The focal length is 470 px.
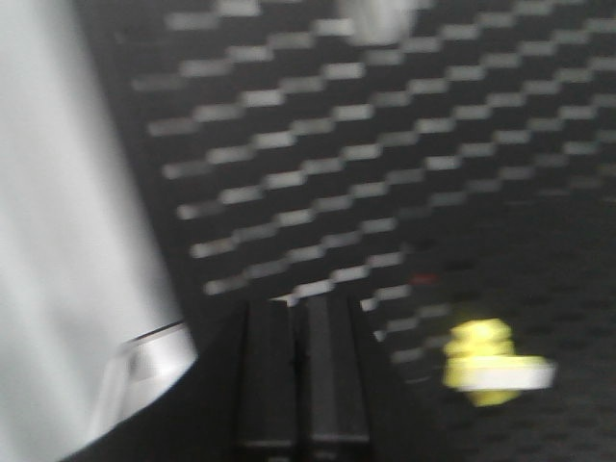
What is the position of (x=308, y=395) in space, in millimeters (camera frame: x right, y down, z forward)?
(2, 30, 78)

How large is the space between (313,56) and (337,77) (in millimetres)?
12

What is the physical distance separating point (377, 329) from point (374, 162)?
74 millimetres

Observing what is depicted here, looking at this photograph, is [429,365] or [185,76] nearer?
[185,76]

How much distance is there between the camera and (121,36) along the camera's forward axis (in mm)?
169

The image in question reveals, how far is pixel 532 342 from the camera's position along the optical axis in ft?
0.755

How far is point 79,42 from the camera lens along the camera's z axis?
6.48 inches

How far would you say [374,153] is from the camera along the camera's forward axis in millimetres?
193

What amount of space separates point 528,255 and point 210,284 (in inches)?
5.65

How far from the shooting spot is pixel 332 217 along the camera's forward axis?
0.195 m

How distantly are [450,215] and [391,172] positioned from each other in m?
0.034

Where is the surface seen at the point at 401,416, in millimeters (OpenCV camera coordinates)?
(16, 31, 72)

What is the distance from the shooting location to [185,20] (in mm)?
172

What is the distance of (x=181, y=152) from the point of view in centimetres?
17.9

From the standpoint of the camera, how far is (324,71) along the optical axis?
0.183 meters

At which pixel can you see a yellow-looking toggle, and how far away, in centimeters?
(490,363), 20.7 centimeters

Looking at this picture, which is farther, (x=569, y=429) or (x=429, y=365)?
(x=569, y=429)

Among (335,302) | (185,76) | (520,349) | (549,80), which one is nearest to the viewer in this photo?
(335,302)
